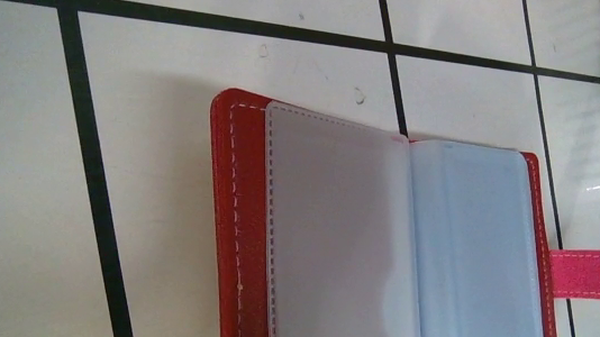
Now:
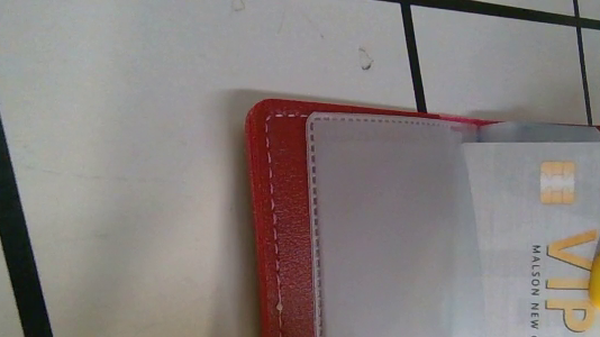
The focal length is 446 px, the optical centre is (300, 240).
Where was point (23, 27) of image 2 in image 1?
[114, 66]
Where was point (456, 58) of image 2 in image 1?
[433, 97]
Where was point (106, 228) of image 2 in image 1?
[164, 215]
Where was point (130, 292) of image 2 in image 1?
[180, 265]
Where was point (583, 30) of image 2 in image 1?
[539, 77]
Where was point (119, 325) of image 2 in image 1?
[171, 290]
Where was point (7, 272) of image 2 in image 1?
[95, 243]
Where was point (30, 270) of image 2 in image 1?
[111, 242]
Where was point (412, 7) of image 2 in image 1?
[397, 56]
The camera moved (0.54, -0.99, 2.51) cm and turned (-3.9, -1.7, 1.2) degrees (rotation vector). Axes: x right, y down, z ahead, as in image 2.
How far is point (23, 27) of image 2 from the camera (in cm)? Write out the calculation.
Match in image 1: (114, 66)
Lens distortion: small
Without the rotation = (114, 66) rotated by (3.9, 1.7, -1.2) degrees = (120, 36)
Parallax in x = 120 - 23 = 97 px
Pixels from centre = 120 - 300 = -180 px
Depth = (focal length * move right - pixels from centre * move ahead) / parallax = (446 * 0.54 - (-180) * 2.51) / 97 = (240.84 - (-451.8)) / 97 = 692.64 / 97 = 7.1 cm
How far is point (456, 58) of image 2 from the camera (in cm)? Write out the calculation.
Match in image 1: (433, 97)
Lens distortion: small
Without the rotation = (433, 97) rotated by (3.9, 1.7, -1.2) degrees = (448, 58)
Parallax in x = 448 - 456 = -8 px, too small to triangulate
Estimated depth: about 13.1 cm
